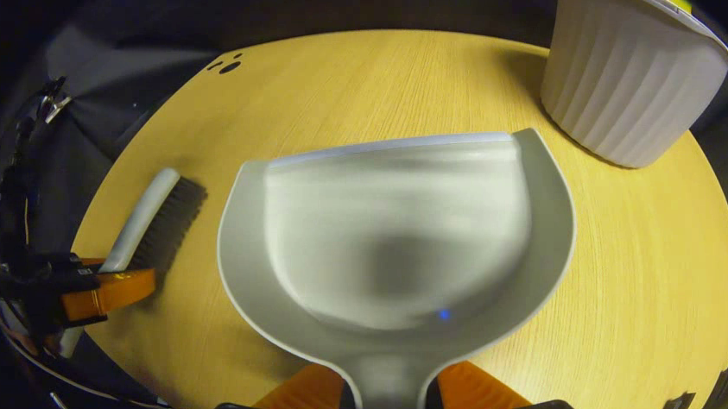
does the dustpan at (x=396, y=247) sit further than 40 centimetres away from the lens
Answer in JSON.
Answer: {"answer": false}
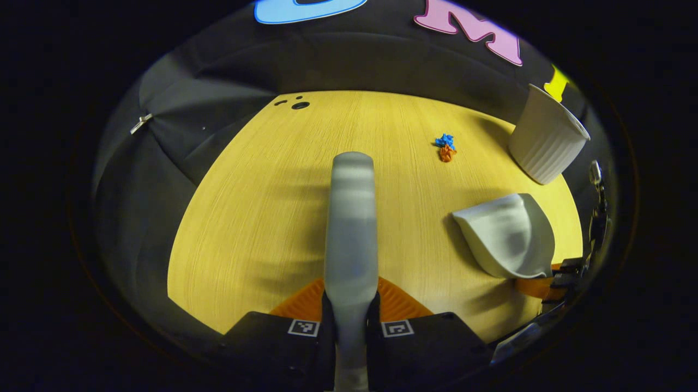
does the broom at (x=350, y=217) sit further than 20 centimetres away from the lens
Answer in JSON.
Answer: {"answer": false}
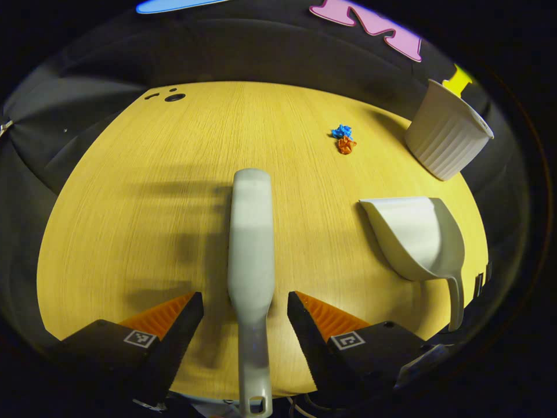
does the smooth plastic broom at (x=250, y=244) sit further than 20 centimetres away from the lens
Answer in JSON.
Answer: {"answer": false}
